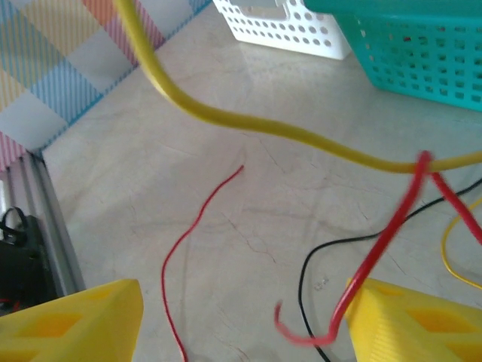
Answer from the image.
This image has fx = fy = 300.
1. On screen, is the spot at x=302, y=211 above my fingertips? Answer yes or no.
yes
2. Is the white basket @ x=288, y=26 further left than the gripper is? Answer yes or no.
no
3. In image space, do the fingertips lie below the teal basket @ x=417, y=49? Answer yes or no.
yes
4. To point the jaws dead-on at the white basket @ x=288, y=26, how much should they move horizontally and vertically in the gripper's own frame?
0.055 m right, then 0.083 m up
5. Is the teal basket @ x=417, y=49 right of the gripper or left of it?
right
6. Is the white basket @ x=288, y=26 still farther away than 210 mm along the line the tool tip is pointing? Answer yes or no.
yes
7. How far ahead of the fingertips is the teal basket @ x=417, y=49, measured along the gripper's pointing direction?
0.148 m
